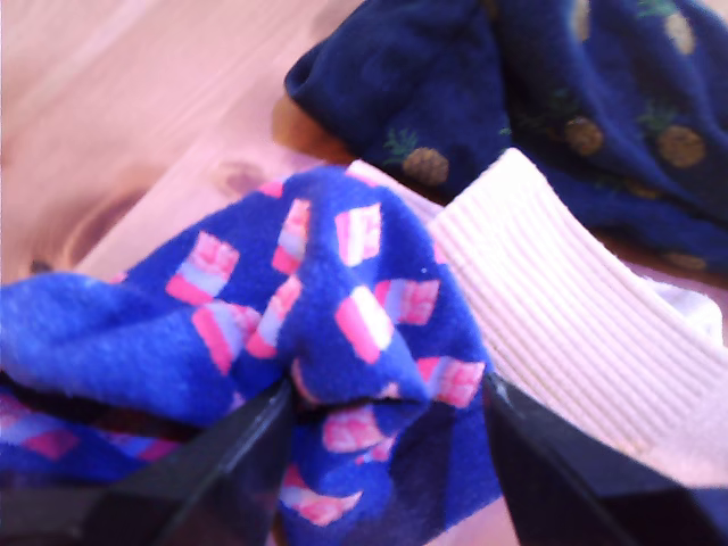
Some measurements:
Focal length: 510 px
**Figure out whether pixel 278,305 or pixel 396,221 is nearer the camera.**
pixel 278,305

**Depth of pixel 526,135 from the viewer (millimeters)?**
189

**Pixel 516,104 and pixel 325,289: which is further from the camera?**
pixel 516,104

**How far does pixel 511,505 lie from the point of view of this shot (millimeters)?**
114

